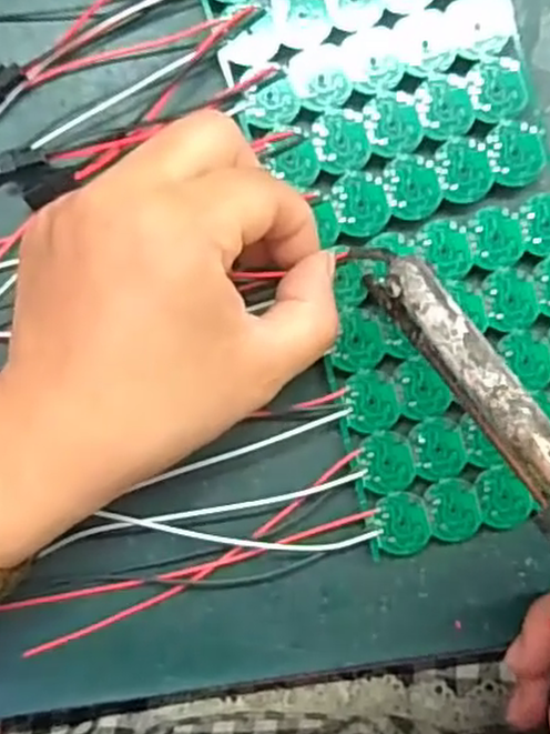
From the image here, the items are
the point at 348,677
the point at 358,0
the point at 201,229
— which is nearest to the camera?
the point at 201,229

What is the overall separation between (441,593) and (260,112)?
17.9cm

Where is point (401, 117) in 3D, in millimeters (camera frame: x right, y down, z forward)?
(43, -84, 268)

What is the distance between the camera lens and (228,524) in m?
0.276

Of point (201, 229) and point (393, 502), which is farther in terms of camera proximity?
point (393, 502)

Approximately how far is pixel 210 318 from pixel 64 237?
0.045 m

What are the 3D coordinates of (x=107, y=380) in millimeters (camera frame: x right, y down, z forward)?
(-44, 4, 211)

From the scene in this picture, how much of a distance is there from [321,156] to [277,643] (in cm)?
17.1

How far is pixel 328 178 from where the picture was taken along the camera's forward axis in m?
0.270

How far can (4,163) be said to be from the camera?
0.264 meters

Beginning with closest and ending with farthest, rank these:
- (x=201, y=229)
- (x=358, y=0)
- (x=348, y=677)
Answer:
(x=201, y=229), (x=358, y=0), (x=348, y=677)

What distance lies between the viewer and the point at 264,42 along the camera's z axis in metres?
0.268

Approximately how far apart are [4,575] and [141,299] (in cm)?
9.4

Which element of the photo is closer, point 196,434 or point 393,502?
point 196,434

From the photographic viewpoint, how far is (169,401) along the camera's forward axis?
0.217 metres

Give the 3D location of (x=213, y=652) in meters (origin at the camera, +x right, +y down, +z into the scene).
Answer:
(-0.022, 0.102, 0.284)

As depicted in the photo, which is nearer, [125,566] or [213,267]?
[213,267]

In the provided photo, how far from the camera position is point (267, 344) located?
0.752ft

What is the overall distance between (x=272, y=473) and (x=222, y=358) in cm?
7.4

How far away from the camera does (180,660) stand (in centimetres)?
28.7

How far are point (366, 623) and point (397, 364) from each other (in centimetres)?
9.4

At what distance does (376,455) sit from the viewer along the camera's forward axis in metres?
0.273

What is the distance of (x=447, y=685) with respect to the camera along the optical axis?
334 mm
